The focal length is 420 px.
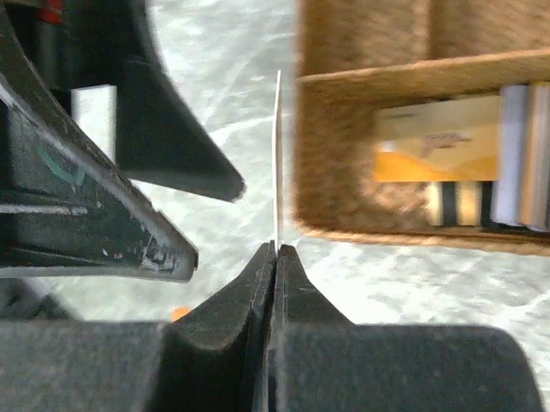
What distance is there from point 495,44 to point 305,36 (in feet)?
0.416

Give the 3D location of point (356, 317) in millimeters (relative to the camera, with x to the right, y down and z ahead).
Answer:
(61, 84, 311)

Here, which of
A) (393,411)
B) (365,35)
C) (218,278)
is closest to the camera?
(393,411)

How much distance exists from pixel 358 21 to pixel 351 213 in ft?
0.491

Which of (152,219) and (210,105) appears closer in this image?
(152,219)

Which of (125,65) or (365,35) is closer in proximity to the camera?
(125,65)

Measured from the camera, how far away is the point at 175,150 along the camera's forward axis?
232mm

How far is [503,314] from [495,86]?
145mm

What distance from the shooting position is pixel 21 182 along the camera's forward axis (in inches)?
5.57

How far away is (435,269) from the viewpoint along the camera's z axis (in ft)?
0.929

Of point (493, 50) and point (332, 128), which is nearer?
point (493, 50)

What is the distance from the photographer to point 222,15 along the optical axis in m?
0.386

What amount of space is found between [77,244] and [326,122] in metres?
0.218

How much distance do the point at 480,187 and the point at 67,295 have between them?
1.475 feet

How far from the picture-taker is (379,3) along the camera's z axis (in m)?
0.309

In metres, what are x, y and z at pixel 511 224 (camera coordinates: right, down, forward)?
(0.142, 0.011, 0.242)

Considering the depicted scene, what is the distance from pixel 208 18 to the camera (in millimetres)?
394

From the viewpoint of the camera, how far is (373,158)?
0.307m

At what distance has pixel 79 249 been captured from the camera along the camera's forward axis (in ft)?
0.488

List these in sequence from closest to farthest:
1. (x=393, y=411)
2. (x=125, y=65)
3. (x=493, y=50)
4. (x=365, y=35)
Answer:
(x=393, y=411)
(x=125, y=65)
(x=493, y=50)
(x=365, y=35)

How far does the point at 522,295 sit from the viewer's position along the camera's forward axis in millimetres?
256

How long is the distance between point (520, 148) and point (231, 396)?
25.0 centimetres

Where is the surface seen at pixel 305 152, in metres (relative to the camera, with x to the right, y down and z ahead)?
(0.022, -0.037, 0.289)
